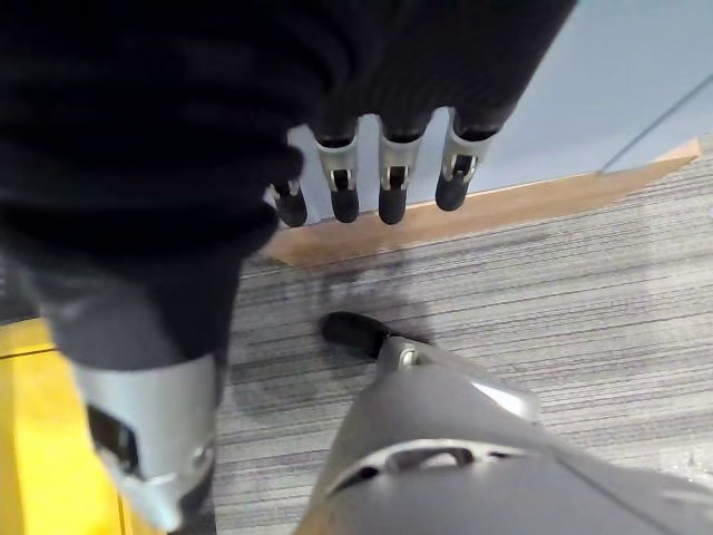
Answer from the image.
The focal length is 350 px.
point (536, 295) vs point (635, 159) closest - point (635, 159)
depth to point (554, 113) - 9.0 inches
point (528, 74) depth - 3.2 inches
